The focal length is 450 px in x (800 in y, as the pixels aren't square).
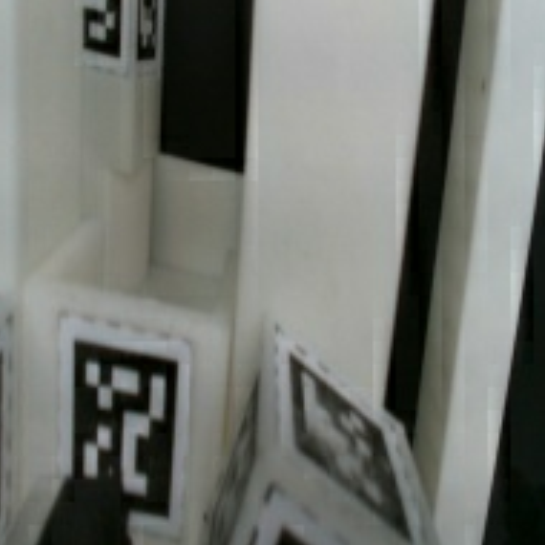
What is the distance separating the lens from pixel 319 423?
2.92 inches

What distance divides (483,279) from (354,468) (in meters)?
0.11

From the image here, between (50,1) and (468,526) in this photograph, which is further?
(468,526)

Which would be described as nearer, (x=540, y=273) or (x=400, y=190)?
(x=400, y=190)

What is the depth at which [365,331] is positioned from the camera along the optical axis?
8.8 centimetres

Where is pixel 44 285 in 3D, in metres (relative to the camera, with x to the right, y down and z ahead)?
(-0.044, 0.001, 0.090)

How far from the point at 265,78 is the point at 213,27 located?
0.344 feet

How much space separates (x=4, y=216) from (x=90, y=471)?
33mm

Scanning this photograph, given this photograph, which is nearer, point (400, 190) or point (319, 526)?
point (319, 526)

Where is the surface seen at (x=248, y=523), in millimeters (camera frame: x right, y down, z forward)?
(-3, 19, 61)

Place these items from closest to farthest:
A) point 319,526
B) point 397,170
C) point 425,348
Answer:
point 319,526 → point 397,170 → point 425,348

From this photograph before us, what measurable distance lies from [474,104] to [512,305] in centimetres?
4.3

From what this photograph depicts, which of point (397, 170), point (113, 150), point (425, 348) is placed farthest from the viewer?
point (425, 348)

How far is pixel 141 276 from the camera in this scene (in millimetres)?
189

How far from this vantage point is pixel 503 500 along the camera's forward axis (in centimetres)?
21.2

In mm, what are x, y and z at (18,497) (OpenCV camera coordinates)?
(-53, 26, 96)

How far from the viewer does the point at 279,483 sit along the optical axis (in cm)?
5.9

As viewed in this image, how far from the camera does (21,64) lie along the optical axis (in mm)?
84

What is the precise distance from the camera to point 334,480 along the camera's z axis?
0.07 m

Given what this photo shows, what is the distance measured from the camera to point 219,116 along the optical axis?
0.605ft

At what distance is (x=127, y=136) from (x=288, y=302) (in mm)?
94

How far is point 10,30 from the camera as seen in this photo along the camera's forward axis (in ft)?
0.27
